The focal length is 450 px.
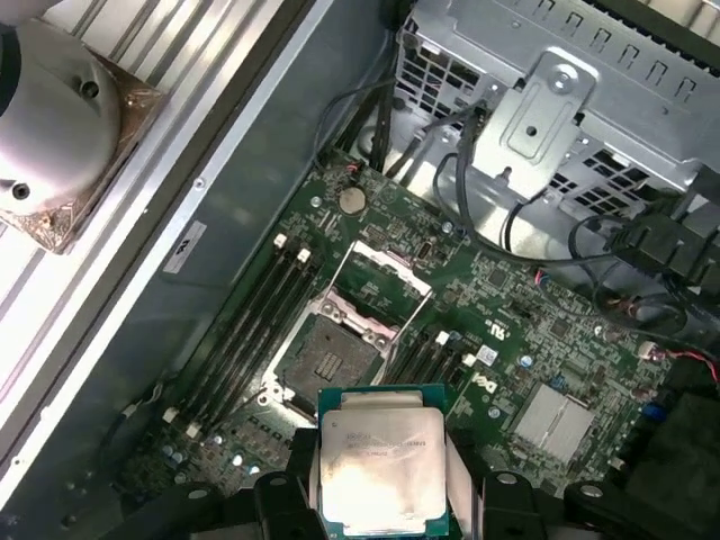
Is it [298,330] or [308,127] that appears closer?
[308,127]

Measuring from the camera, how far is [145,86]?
14.15 inches

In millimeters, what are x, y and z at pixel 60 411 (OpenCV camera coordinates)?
(-124, 57, 185)

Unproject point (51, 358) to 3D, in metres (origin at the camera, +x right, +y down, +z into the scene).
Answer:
(-0.128, 0.035, 0.185)

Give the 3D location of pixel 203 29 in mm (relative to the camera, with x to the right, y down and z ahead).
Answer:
(-130, -208, 374)

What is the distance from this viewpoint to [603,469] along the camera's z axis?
1.052 ft

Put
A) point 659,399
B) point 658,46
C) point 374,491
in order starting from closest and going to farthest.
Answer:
1. point 374,491
2. point 658,46
3. point 659,399

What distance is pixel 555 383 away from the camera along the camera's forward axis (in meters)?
0.323

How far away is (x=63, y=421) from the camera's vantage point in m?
0.197

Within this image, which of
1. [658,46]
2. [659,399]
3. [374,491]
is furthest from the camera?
[659,399]

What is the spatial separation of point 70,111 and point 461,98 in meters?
0.274

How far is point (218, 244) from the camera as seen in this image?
267 millimetres

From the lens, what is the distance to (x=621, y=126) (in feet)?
0.844

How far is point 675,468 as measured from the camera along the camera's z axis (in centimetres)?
26.8

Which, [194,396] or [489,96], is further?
[194,396]

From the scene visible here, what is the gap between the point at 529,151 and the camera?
10.08 inches

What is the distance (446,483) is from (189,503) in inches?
3.47

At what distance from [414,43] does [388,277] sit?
15.7 centimetres

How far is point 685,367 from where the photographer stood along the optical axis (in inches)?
12.28

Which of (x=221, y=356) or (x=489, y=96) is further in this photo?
(x=221, y=356)

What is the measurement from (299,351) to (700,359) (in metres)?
0.275

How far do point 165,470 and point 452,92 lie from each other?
1.114ft

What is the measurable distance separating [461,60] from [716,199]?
166 millimetres
